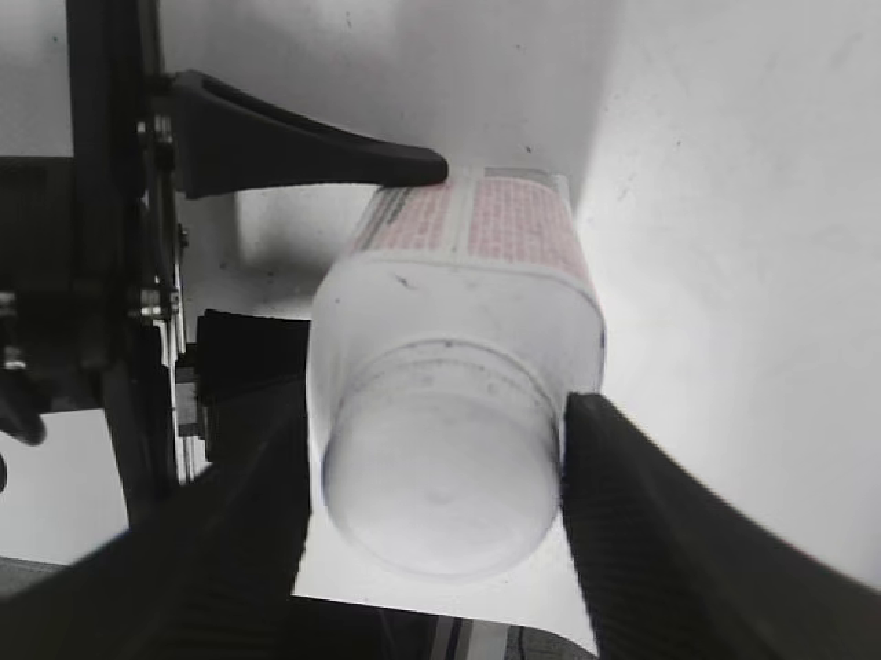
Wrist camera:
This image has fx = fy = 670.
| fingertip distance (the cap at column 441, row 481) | 1.7 cm |
